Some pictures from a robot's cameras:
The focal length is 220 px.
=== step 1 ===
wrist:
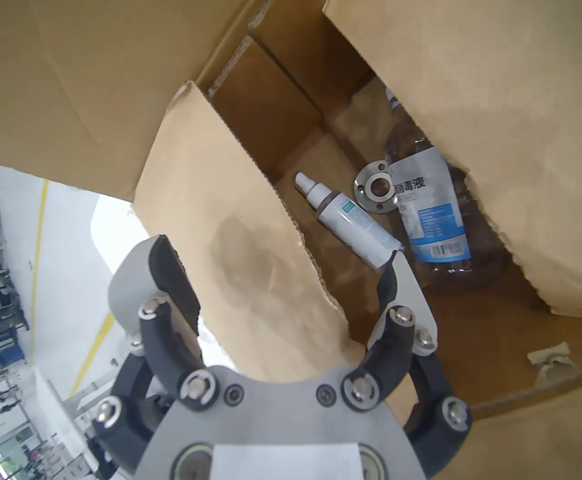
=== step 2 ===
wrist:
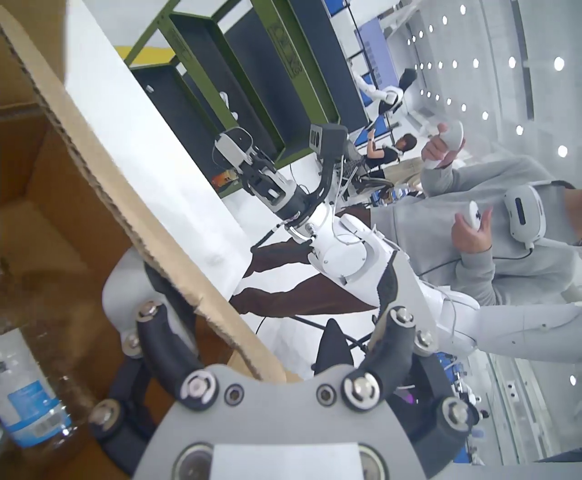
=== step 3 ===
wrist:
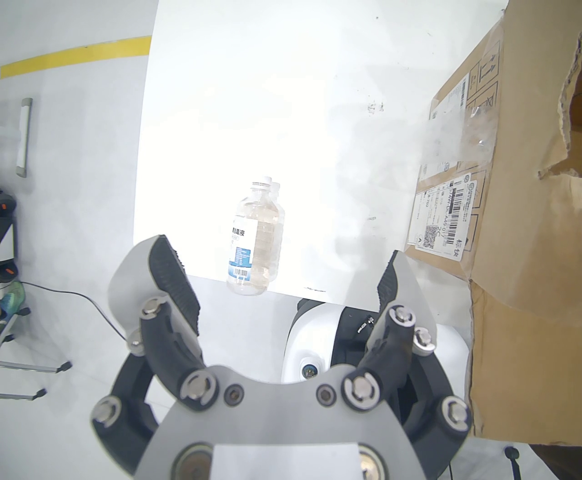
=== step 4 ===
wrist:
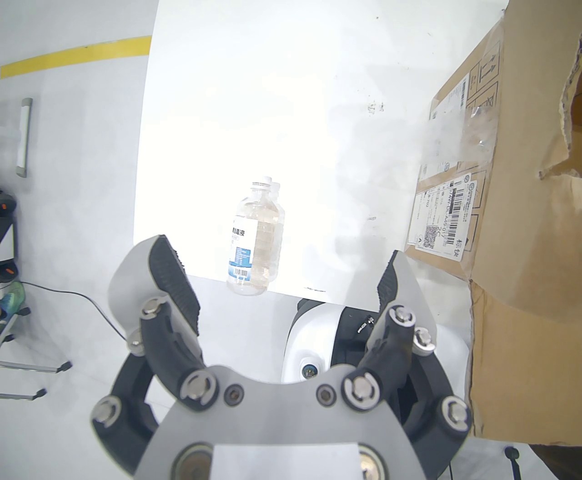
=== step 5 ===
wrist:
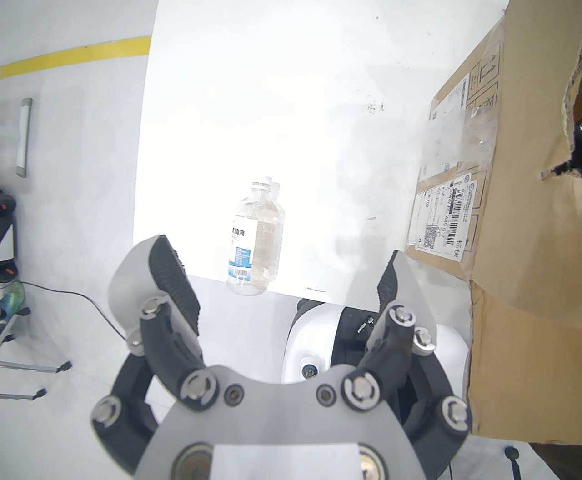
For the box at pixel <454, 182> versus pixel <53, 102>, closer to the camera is the box at pixel <454, 182>.
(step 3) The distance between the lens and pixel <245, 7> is 0.338 m.
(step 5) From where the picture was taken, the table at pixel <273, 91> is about 0.345 m away.
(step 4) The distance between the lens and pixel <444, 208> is 0.230 m.
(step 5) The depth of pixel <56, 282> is 1.230 m.
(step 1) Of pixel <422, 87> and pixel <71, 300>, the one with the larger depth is pixel <71, 300>.
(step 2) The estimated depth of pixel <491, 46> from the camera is 3.031 m.
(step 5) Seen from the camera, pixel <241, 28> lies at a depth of 0.343 m.
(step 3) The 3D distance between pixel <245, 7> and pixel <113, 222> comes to 1.174 m.
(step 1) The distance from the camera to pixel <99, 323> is 1.969 m.
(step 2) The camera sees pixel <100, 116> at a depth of 0.305 m.
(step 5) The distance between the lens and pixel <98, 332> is 1.210 m.
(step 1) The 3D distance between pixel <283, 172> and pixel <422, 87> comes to 0.190 m.
